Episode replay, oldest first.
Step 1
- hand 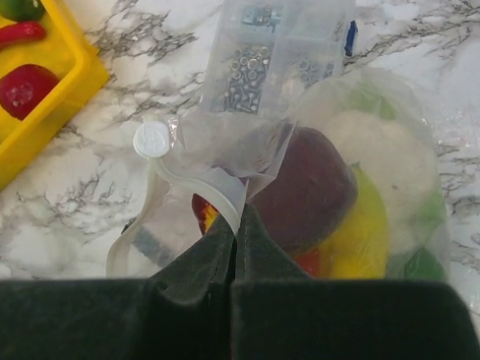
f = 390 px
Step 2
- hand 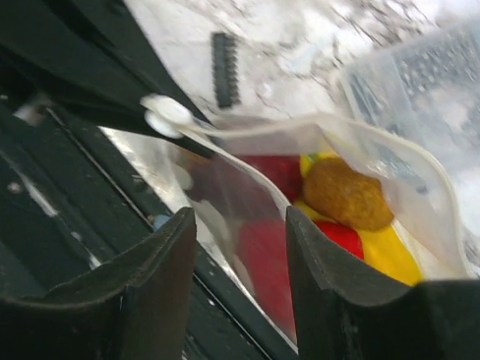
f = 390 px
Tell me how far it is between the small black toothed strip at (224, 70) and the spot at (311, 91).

9.2 cm

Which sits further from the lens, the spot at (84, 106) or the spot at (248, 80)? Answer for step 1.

the spot at (84, 106)

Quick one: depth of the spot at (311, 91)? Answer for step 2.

39.5 cm

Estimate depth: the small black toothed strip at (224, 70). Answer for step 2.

39.2 cm

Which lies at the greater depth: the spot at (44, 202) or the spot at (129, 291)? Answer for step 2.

the spot at (44, 202)

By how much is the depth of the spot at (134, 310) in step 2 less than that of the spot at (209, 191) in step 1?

7.3 cm

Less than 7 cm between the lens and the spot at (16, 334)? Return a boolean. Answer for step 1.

true

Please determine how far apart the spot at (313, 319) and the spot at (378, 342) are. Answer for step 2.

3.5 cm

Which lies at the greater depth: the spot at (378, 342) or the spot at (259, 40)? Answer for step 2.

the spot at (259, 40)

